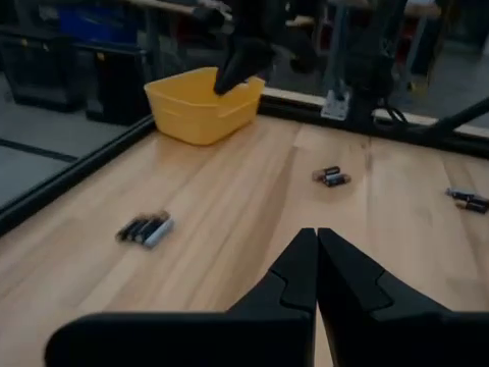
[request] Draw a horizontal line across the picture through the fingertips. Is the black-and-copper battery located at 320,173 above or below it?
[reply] Above
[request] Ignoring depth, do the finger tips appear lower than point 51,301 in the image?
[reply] No
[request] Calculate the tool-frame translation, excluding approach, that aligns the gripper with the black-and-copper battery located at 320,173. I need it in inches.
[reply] Right: 1.8 inches, down: 4.0 inches
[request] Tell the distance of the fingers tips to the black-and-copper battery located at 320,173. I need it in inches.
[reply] Approximately 16.2 inches
